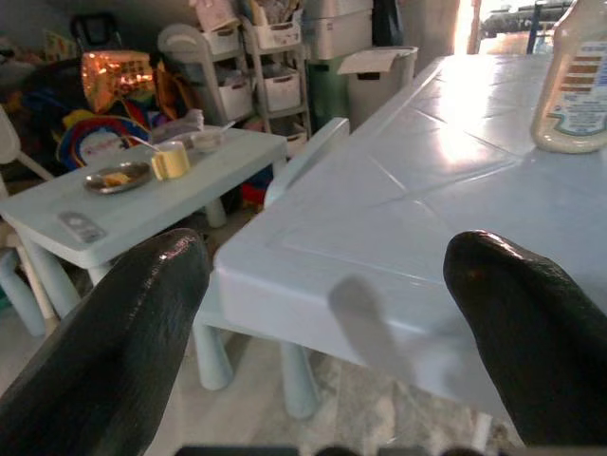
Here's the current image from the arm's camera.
Can you tell how far the spot at (441, 395) is from the camera? Give it in inches. Round it. Reply in plain English.
=> I'd estimate 7 inches.
Find the real distance, not the image one, between the spot at (246, 426) and the spot at (519, 220). Give it in inches. Round it. Reply in plain English.
=> About 34 inches.
Is the spot at (369, 126) nearer to the point the photo was taken from than the spot at (384, 267)?
=> No.
Guess how far the spot at (519, 220) is from the lens. Give it in inches. Round it. Reply in plain English.
=> Roughly 10 inches from the viewpoint.
